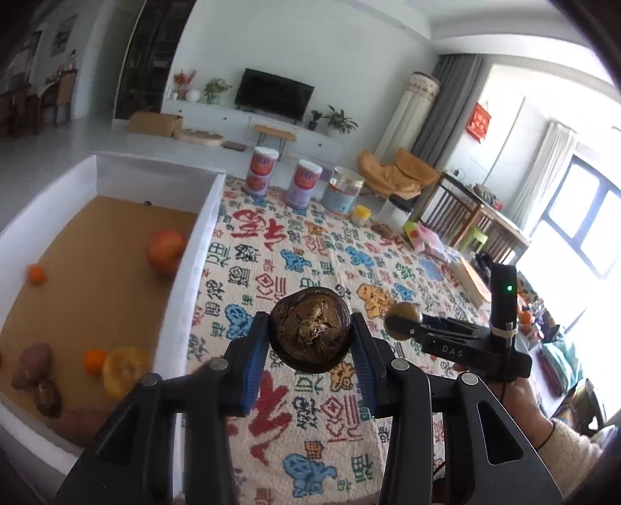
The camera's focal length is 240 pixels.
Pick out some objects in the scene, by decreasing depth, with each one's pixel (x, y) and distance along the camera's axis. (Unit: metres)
- black television: [265, 92], 2.342 m
- orange leather chair: [406, 178], 2.246 m
- small yellow container: [360, 214], 0.672 m
- clear plastic jar: [395, 212], 0.662 m
- clear plastic jar: [344, 185], 0.609 m
- pink and white can: [307, 173], 0.567 m
- pink and white can: [259, 173], 0.563 m
- red apple: [166, 248], 0.276 m
- yellow round fruit: [122, 368], 0.154 m

